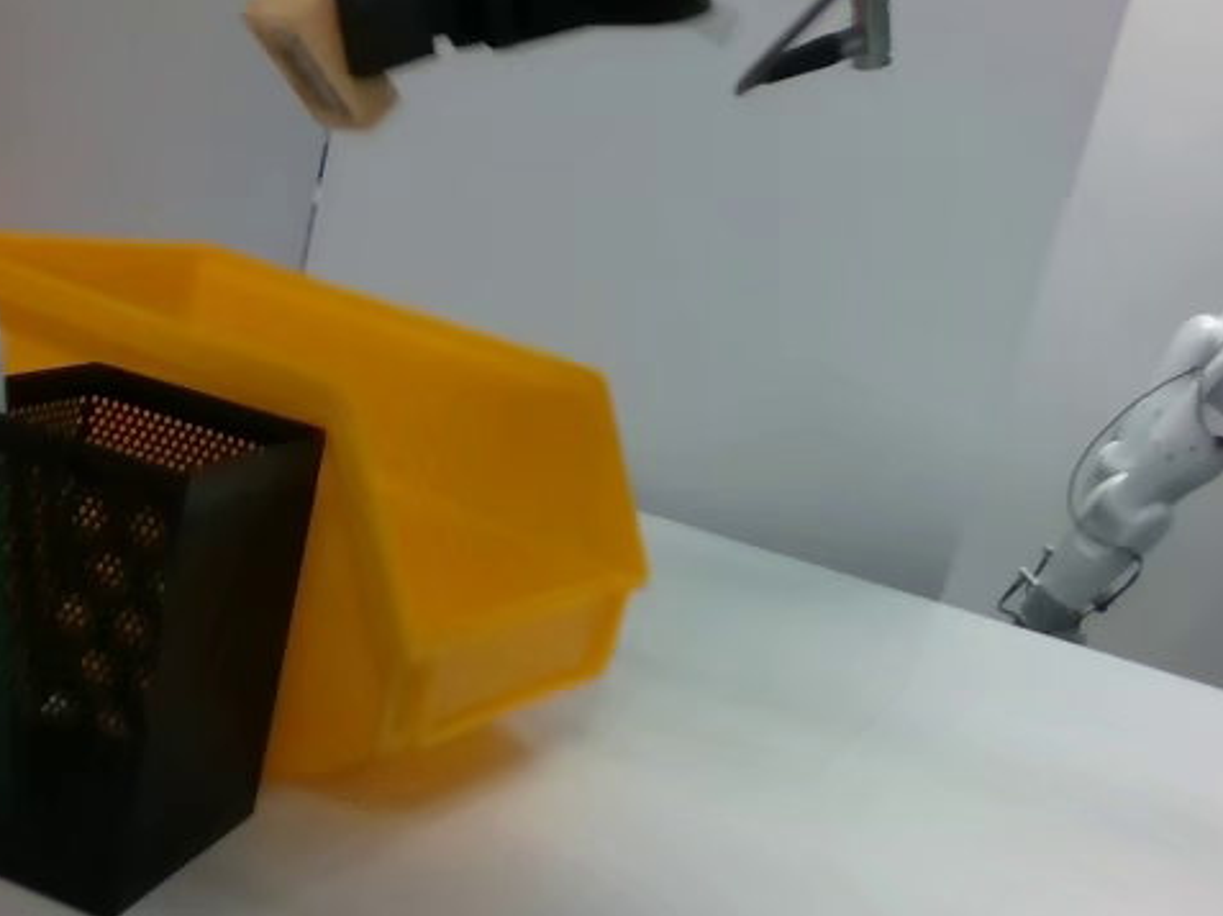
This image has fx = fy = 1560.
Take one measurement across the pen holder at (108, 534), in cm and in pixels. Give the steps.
True size ≈ 13.2 cm
Edges: (33, 885), (132, 376)
Size in the image = √((132 - 33)² + (885 - 376)²) = 519 px
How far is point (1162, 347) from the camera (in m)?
2.391
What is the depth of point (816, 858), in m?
0.478
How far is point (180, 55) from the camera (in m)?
0.726
